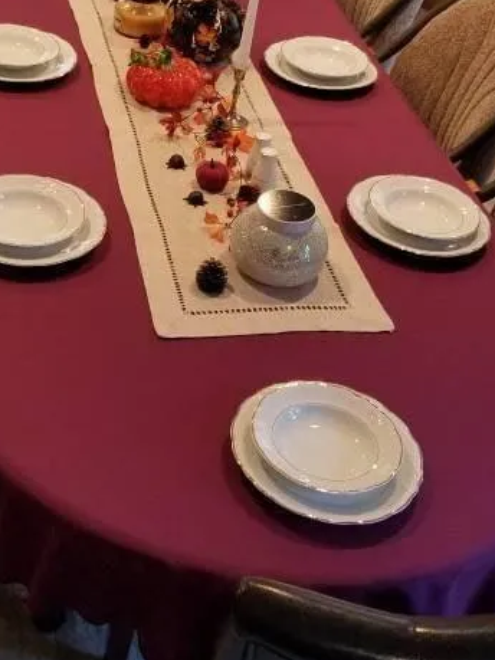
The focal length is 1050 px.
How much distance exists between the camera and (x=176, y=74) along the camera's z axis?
6.16 feet

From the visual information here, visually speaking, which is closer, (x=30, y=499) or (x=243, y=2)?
(x=30, y=499)

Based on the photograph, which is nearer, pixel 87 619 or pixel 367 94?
pixel 87 619

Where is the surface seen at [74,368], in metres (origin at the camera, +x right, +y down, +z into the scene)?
(-0.22, 0.05, 1.35)

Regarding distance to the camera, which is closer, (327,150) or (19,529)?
(19,529)

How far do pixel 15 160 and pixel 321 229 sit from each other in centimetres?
55

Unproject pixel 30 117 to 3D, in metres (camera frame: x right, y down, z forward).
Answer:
(-0.39, -0.38, 1.83)

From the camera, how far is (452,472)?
4.33 feet

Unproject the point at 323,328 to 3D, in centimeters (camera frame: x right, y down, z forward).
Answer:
(10, 0, 148)

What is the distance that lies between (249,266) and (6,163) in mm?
475

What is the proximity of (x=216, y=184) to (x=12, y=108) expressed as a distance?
0.43 meters

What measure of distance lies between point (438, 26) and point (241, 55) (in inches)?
30.2

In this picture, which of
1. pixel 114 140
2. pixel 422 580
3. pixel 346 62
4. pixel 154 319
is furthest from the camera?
pixel 346 62

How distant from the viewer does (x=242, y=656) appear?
3.40 ft

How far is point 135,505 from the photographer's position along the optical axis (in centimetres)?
120

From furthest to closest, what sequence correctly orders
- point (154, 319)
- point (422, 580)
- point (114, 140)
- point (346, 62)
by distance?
point (346, 62)
point (114, 140)
point (154, 319)
point (422, 580)

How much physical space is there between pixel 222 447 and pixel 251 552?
0.48 ft

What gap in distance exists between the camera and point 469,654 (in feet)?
3.09

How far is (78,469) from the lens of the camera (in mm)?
1229

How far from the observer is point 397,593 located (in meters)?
1.20

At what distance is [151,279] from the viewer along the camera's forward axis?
4.94 ft

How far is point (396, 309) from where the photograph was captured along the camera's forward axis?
1.55 metres

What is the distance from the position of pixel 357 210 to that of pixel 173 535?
72 centimetres
